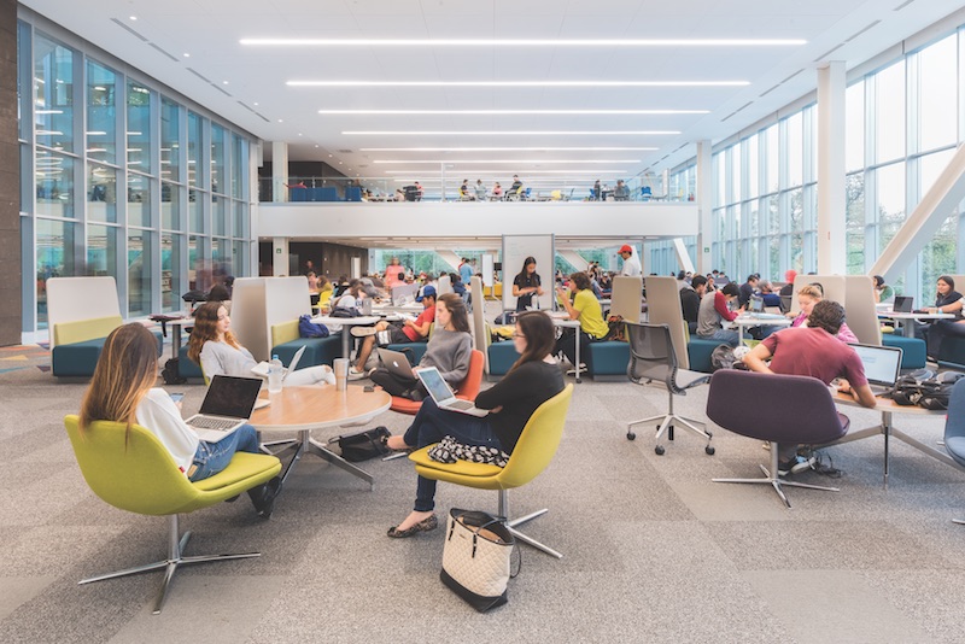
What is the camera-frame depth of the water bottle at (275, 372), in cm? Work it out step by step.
Opposite edges: (276, 355), (276, 393)
Real span parallel to the image plane ≈ 25.4 cm
Span in the image = 393 - 355 = 38 px
Focal length ≈ 620 px
Distance from the camera = focal length * real span / span in the image = 620 * 25.4 / 38 = 414.4 cm
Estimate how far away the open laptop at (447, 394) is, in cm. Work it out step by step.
Opposite edges: (419, 368), (480, 417)
Real span parallel to the image plane ≈ 42.2 cm
Span in the image = sqrt((480 - 419)^2 + (417 - 368)^2) = 78 px
Distance from the camera = focal length * real span / span in the image = 620 * 42.2 / 78 = 335.4 cm
